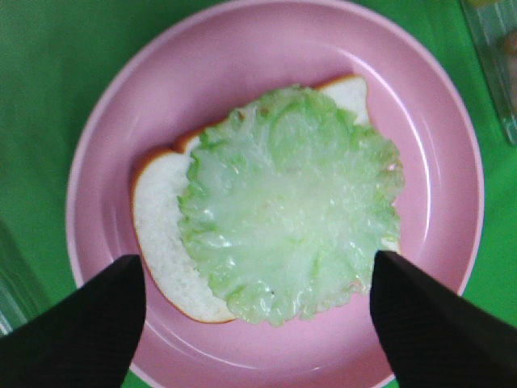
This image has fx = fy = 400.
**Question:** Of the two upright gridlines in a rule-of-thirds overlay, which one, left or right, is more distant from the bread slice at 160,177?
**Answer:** right

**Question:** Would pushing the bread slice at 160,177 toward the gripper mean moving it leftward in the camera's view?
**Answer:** no

